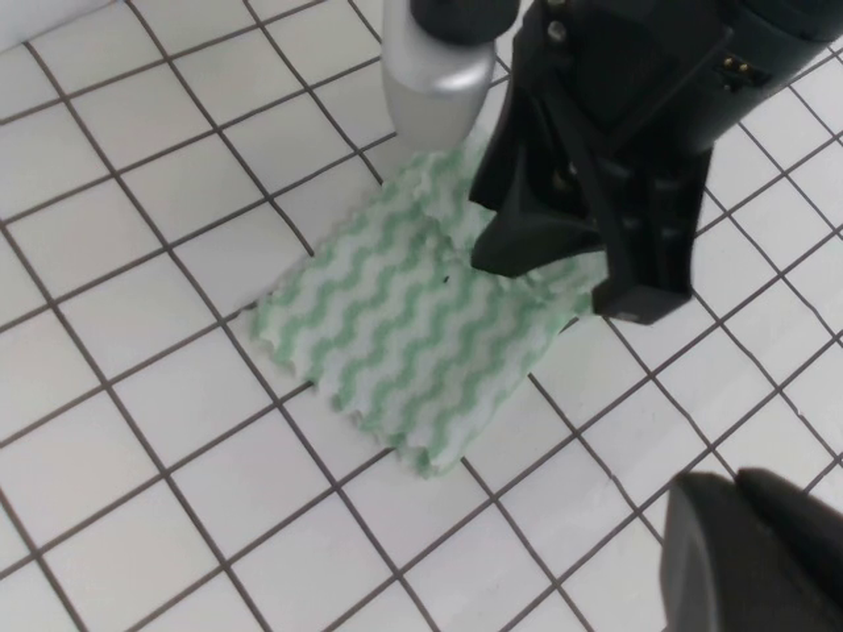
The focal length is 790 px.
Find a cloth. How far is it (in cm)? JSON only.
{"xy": [416, 341], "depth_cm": 32.9}
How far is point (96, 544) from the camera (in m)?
0.277
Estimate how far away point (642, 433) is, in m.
0.339
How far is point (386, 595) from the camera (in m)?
0.291
